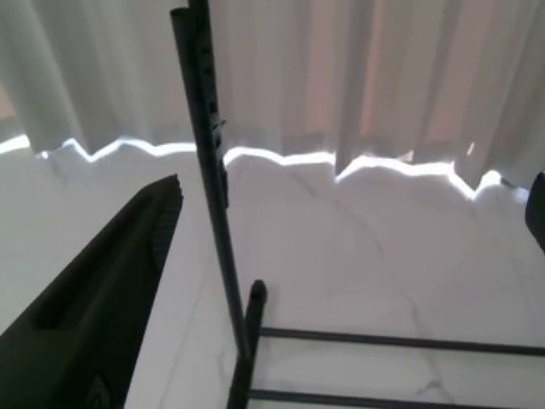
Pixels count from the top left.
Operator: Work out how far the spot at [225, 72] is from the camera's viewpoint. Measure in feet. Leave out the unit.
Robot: 4.3
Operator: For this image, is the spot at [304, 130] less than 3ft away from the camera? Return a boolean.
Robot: false
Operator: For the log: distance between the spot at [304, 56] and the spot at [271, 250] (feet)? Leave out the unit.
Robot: 1.8
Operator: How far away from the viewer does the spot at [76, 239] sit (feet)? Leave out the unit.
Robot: 4.1
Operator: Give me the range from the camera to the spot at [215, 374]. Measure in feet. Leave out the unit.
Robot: 3.2
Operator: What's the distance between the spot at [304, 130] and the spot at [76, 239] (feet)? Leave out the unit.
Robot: 2.3
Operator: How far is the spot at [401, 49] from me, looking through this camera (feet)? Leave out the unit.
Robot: 3.9
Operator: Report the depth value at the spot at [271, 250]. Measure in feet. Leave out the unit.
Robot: 4.0
